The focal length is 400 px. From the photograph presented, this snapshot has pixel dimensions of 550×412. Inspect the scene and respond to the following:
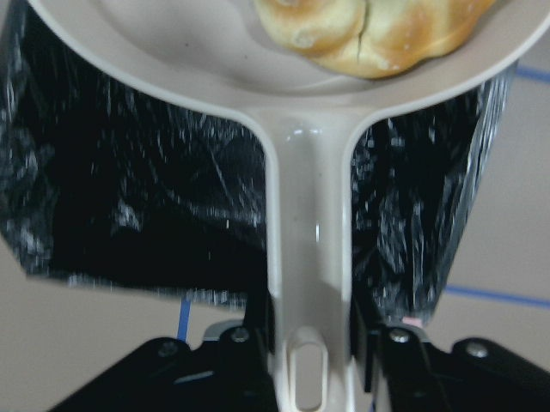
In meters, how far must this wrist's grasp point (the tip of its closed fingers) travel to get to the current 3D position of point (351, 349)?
0.023

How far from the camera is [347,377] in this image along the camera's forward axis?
15.3 centimetres

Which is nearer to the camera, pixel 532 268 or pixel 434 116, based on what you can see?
pixel 434 116

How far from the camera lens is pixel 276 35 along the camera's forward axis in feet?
0.635

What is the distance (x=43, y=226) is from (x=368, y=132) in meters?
0.243

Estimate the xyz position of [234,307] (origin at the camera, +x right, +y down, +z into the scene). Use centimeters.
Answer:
(-3.8, 8.0, 31.4)

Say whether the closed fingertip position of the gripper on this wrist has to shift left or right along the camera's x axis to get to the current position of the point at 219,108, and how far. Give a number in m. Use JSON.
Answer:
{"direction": "left", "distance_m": 0.035}

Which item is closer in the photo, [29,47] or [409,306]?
[29,47]

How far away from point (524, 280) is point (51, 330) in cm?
51.2

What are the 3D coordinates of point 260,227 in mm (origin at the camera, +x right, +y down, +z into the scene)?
(-16, 17, 300)

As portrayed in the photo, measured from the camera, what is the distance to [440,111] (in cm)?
26.9

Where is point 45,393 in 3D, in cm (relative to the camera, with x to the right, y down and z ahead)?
(-26.4, 21.1, 44.6)

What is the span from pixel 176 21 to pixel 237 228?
153mm

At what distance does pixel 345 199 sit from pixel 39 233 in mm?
243

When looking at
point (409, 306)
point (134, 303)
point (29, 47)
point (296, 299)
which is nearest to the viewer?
point (296, 299)

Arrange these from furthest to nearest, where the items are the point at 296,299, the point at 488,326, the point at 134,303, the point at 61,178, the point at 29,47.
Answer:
the point at 488,326
the point at 134,303
the point at 61,178
the point at 29,47
the point at 296,299

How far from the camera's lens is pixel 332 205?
5.97 inches

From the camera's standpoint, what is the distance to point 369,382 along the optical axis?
123 mm

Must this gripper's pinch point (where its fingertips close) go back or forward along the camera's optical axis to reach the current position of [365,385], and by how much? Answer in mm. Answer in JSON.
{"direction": "back", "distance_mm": 35}

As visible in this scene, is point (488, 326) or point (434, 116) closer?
point (434, 116)

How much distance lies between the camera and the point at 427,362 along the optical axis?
93 mm

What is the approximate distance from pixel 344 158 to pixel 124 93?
0.190 metres

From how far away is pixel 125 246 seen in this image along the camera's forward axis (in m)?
0.299

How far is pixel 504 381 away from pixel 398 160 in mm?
210

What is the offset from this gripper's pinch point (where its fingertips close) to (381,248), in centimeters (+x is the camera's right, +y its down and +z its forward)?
(6.3, -0.6, 14.3)

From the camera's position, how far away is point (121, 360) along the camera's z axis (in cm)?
9.7

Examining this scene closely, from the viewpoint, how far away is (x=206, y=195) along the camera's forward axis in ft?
0.966
